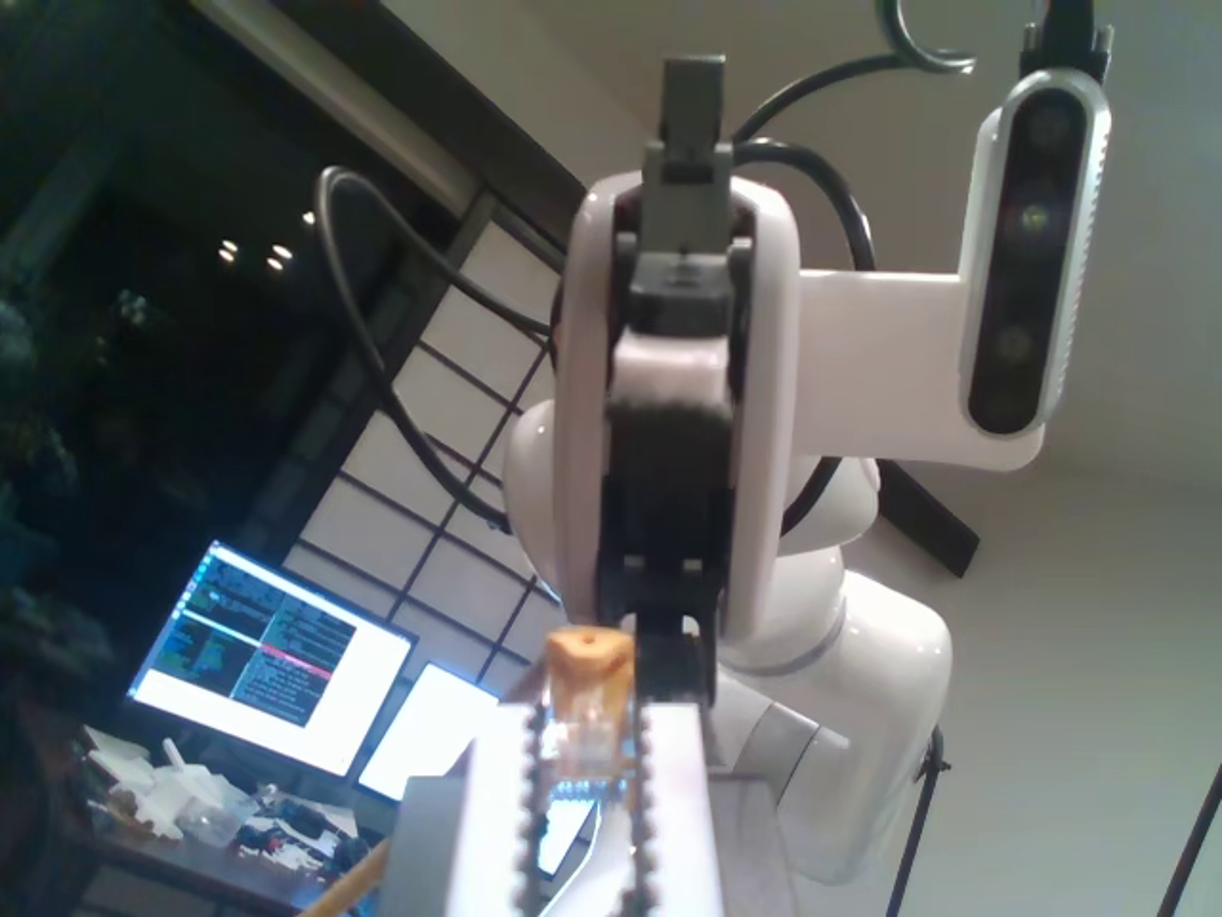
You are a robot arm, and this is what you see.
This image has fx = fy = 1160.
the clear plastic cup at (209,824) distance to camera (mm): 1197
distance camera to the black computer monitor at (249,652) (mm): 1255
